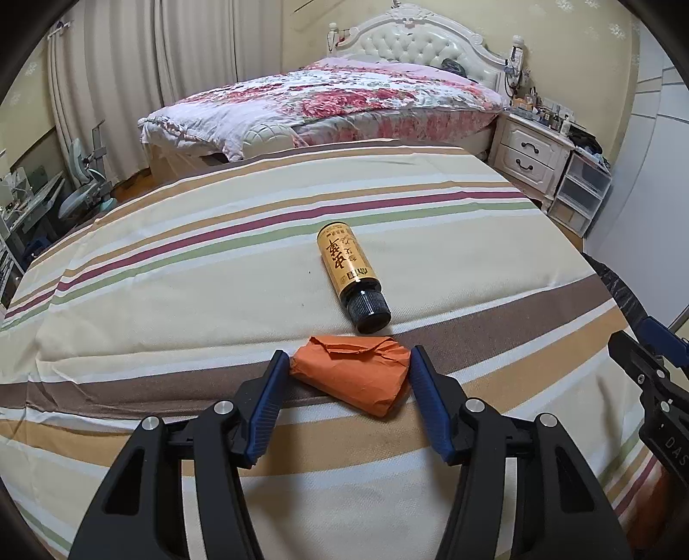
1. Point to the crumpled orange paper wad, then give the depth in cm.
(x=351, y=379), 11 centimeters
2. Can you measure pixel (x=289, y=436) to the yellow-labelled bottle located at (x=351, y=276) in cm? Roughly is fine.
8 centimeters
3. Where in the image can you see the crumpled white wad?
I don't see any crumpled white wad in this image.
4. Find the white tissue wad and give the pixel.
I can't tell, because I don't see any white tissue wad.
